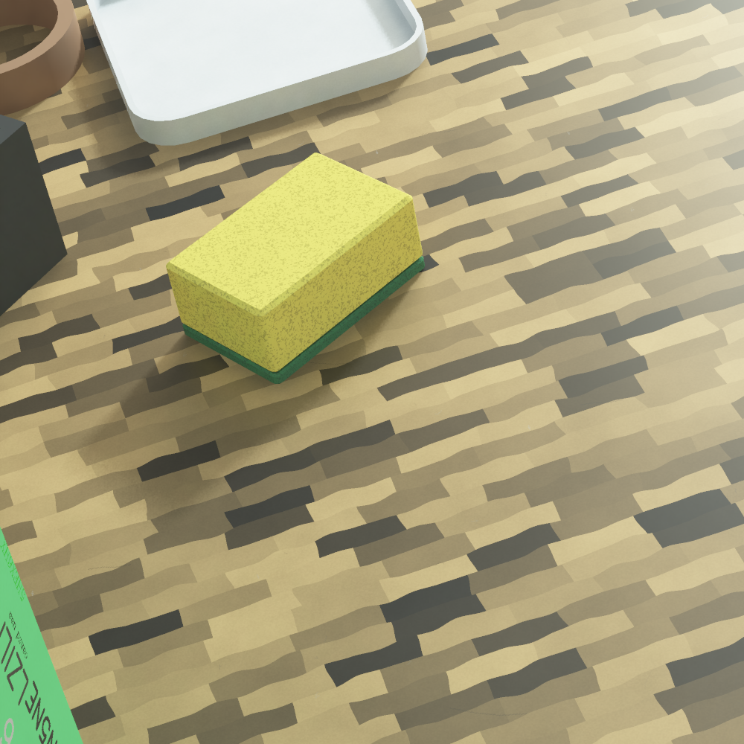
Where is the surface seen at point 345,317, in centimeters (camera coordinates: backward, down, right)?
(-98.0, -2.3, -1.1)

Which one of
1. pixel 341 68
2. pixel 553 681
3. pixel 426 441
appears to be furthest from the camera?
pixel 341 68

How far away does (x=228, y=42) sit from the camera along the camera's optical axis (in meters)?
1.158

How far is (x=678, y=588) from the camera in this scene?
0.844 meters

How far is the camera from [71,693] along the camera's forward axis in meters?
0.854

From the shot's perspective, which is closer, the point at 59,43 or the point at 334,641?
the point at 334,641

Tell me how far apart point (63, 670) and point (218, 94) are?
364 millimetres

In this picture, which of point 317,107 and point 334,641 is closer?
point 334,641

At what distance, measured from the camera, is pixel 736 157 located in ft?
3.374

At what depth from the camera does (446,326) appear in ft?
3.195

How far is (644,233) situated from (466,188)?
0.090 metres

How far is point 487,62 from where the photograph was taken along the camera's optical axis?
1114 mm

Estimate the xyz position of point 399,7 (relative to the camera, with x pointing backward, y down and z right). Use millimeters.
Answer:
(-1156, -184, 14)

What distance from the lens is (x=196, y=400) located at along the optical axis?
96.4cm

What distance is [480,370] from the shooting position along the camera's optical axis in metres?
0.950

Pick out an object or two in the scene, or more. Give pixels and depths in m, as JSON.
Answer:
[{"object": "sponge", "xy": [296, 266], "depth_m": 0.955}]

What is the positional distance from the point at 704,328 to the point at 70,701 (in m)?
0.302

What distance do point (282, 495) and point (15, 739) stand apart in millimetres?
239
